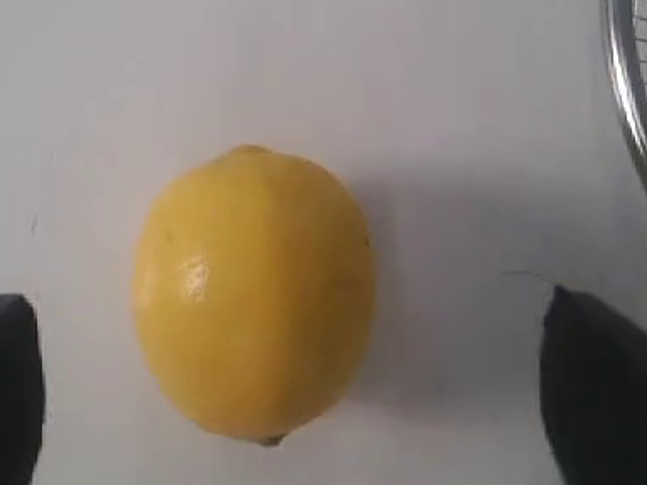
Along the line the hand is pointing, how far ahead of the fingertips does the lemon lie? Roughly is fine.
About 5 centimeters

Is the arm lined up on the lemon, give or take 3 centimeters? Write 1 for yes and 0 for no.
1

